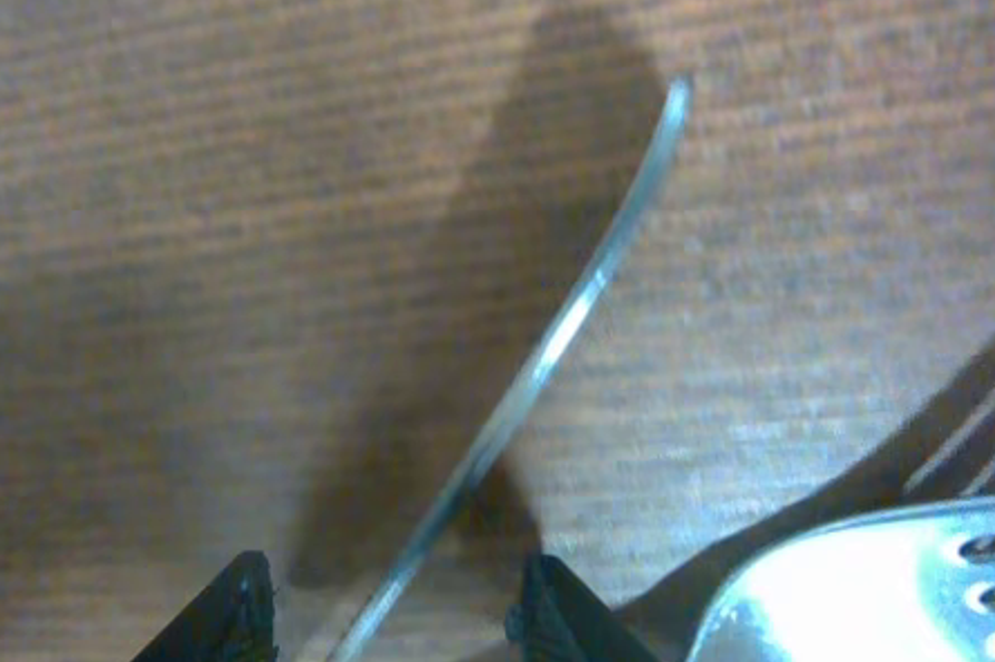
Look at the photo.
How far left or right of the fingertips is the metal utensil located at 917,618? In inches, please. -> Approximately 2.6 inches right.
